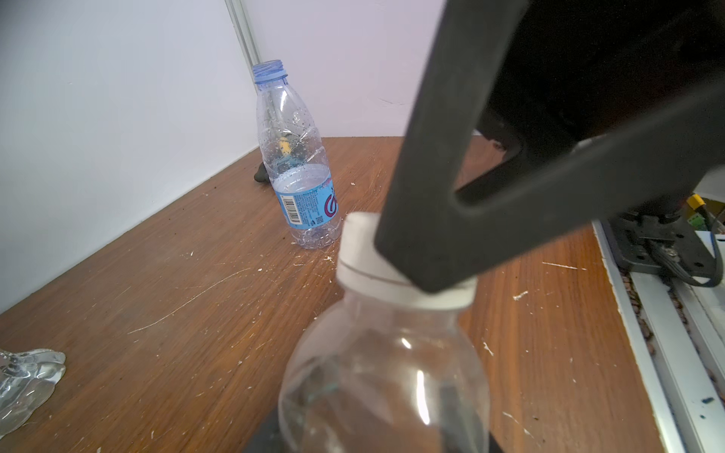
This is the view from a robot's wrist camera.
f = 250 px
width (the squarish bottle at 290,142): 6.5 centimeters
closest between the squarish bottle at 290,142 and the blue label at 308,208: the squarish bottle
